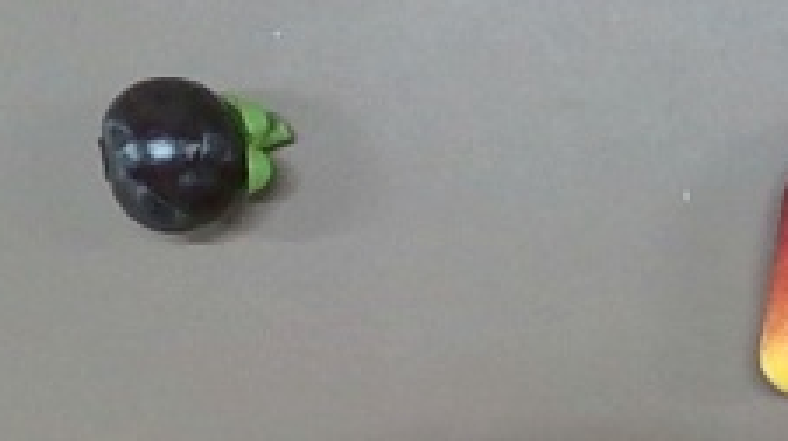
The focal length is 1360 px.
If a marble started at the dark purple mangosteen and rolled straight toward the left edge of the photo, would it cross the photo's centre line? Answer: no
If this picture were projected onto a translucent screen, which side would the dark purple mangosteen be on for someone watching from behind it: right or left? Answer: right
